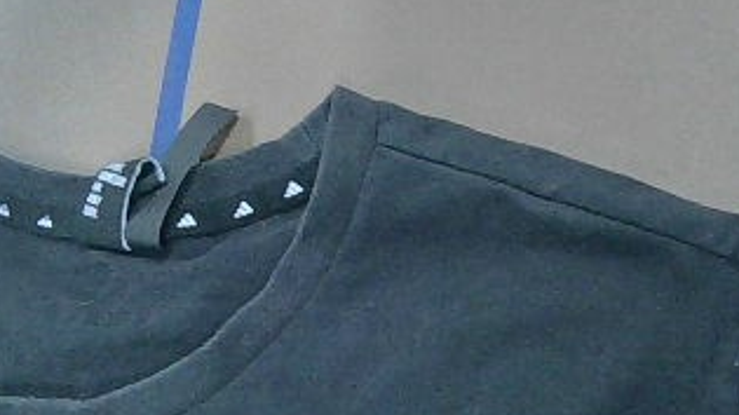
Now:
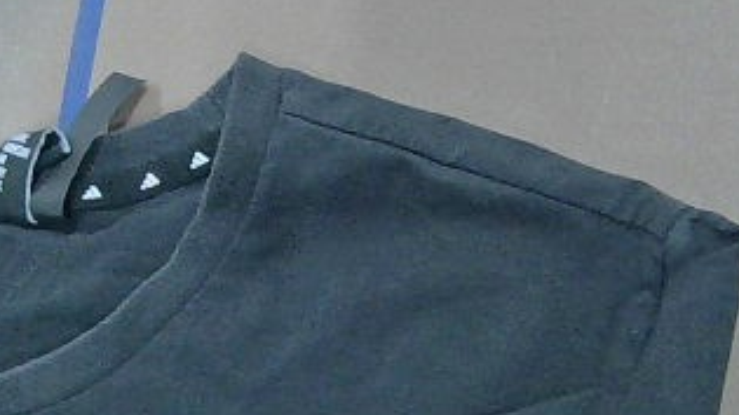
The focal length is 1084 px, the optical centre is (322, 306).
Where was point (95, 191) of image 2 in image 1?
[189, 218]
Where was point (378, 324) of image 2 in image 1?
[476, 353]
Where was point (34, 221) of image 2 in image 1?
[128, 248]
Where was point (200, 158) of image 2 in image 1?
[294, 187]
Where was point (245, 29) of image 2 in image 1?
[336, 62]
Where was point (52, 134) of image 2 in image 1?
[148, 164]
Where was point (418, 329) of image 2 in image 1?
[516, 358]
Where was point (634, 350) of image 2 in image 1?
[736, 381]
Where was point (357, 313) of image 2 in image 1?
[455, 341]
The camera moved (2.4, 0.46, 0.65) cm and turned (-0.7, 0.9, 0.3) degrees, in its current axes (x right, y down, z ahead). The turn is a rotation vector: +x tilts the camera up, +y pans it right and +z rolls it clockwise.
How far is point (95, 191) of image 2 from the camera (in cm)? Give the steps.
Same point in image 1: (189, 218)
Lens distortion: small
Without the rotation = (189, 218) rotated by (0.7, -0.9, -0.3) degrees = (171, 205)
Disparity in x = 171 − 95 = 76 px
Pixels from centre = 171 − 322 = -151 px
Depth = (focal length × move right − pixels from centre × move ahead) / disparity = (1084 × 2.4 − (-151) × 0.65) / 76 = (2601.6 − (-98.15)) / 76 = 2699.75 / 76 = 35.5 cm
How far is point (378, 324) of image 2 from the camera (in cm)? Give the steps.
Same point in image 1: (476, 353)
Lens distortion: small
Without the rotation = (476, 353) rotated by (0.7, -0.9, -0.3) degrees = (459, 339)
Disparity in x = 459 − 378 = 81 px
Pixels from centre = 459 − 322 = 137 px
Depth = (focal length × move right − pixels from centre × move ahead) / disparity = (1084 × 2.4 − 137 × 0.65) / 81 = (2601.6 − 89.05) / 81 = 2512.55 / 81 = 31.0 cm
